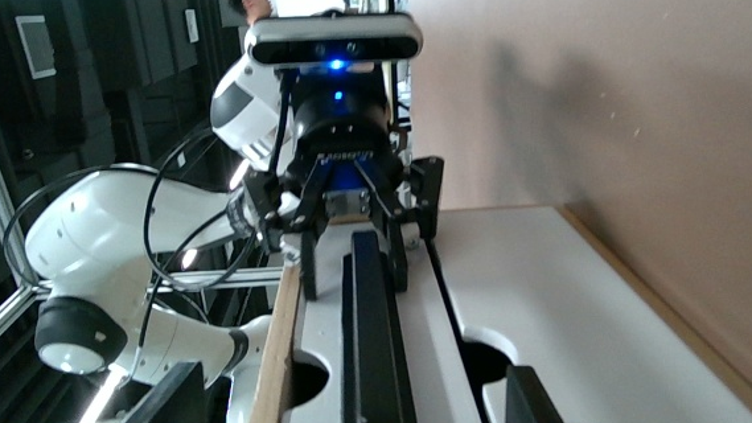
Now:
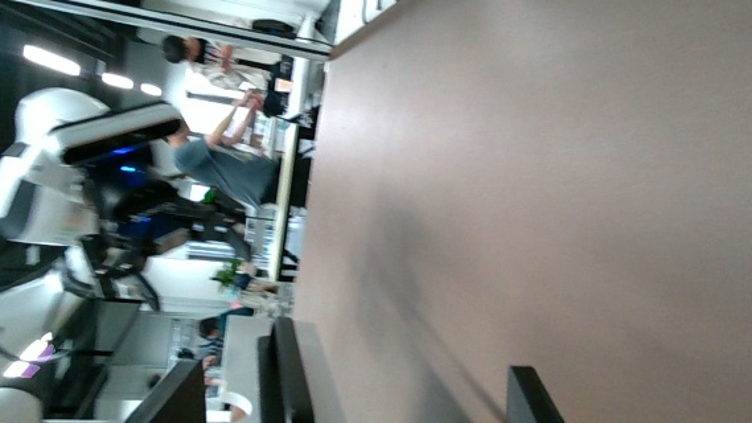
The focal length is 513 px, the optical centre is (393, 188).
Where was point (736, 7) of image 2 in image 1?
out of view
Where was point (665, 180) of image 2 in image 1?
out of view
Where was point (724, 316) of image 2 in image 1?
out of view
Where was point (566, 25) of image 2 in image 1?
out of view
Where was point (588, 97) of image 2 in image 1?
out of view
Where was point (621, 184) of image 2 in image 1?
out of view
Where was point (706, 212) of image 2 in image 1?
out of view
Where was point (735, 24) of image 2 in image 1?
out of view
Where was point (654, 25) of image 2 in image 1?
out of view
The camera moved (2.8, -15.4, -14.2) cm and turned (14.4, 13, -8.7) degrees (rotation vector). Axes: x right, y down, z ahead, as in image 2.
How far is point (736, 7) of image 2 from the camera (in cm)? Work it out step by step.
In image 1: out of view, so can't triangulate
Depth by eye ~ 21.9 cm
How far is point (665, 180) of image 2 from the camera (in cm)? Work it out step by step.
In image 1: out of view, so can't triangulate
Depth by eye ~ 24.4 cm
